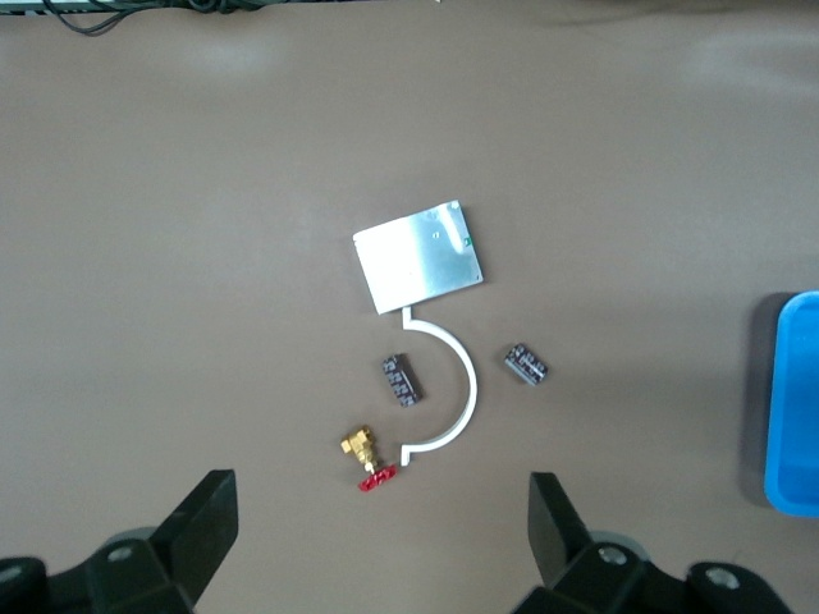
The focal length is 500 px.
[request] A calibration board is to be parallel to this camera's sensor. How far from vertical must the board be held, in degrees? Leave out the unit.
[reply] 83
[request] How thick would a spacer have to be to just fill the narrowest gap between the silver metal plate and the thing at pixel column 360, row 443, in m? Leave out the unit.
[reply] 0.150
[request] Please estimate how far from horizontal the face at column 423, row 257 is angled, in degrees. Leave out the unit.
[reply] 1
